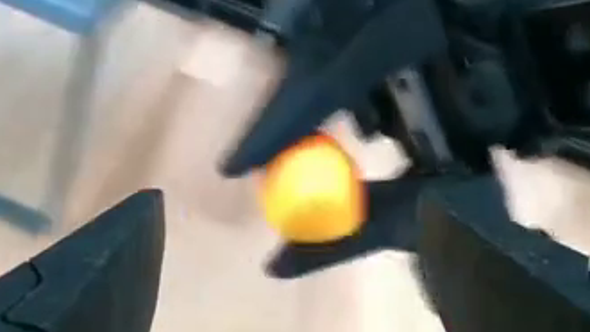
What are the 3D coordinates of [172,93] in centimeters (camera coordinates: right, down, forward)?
(-10.3, -6.1, 47.4)

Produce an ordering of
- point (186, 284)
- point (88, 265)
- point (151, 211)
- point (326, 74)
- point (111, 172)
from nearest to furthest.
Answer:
point (88, 265), point (151, 211), point (326, 74), point (186, 284), point (111, 172)

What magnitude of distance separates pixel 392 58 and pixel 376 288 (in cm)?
25.4

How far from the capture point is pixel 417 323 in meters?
0.396

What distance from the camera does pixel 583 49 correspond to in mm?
178

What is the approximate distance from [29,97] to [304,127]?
31.4 centimetres

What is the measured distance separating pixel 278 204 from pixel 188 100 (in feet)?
1.081

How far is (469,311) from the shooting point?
0.092 meters

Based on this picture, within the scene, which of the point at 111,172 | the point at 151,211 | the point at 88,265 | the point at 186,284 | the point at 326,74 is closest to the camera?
the point at 88,265

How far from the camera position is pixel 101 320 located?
7.2 cm

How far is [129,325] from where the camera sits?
8.5 centimetres

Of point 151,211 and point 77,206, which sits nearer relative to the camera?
point 151,211

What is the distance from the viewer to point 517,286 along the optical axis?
79mm

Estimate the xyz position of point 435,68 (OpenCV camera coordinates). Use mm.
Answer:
(48, -34, 202)

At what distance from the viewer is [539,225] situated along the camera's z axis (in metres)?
0.532

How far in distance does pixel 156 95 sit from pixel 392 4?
1.064 feet

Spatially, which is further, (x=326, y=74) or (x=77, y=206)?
(x=77, y=206)

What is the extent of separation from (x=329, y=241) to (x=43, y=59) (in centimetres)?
36.1

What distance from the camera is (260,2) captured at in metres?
0.614

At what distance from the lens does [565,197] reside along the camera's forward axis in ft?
1.917

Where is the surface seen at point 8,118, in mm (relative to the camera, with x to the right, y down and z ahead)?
(-201, -33, 386)

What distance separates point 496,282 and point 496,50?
0.131 meters

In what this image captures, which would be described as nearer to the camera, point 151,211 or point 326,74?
point 151,211
